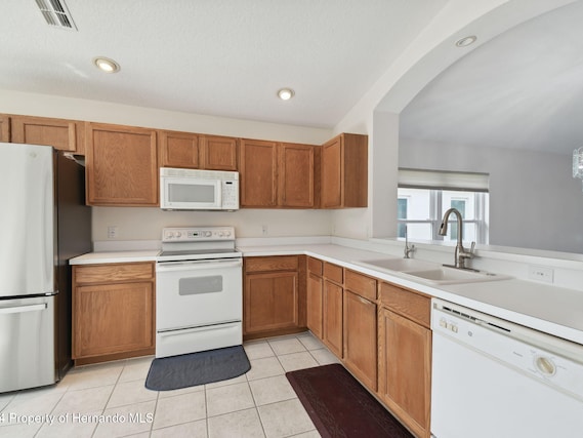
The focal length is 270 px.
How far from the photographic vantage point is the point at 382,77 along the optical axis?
2.56 meters

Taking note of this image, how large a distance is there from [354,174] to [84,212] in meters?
2.67

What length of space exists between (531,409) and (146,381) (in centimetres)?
239

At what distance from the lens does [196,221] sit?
3.10 m

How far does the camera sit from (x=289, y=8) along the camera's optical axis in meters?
1.90

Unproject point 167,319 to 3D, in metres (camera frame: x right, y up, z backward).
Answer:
(-1.12, -0.90, -2.45)

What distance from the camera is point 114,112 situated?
2858mm

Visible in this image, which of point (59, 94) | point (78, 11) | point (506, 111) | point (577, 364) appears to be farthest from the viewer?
point (506, 111)

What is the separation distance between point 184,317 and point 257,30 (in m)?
2.49

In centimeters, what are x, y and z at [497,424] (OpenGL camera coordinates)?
(78, -78, -101)

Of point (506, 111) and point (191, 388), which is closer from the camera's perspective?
point (191, 388)

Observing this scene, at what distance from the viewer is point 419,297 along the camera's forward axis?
4.65 feet

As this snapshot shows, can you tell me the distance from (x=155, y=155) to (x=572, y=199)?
21.9 feet

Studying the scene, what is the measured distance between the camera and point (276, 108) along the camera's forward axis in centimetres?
306

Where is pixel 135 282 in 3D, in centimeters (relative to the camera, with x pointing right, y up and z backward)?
(-138, -56, -241)

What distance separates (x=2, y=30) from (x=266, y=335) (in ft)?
10.7

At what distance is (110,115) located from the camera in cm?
285

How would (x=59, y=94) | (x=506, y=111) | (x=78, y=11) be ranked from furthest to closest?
1. (x=506, y=111)
2. (x=59, y=94)
3. (x=78, y=11)

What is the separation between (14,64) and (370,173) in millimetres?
3250

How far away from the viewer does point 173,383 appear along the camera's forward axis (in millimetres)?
2101

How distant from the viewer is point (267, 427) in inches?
64.8

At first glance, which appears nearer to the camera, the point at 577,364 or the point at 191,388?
the point at 577,364

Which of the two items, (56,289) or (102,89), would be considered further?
(102,89)
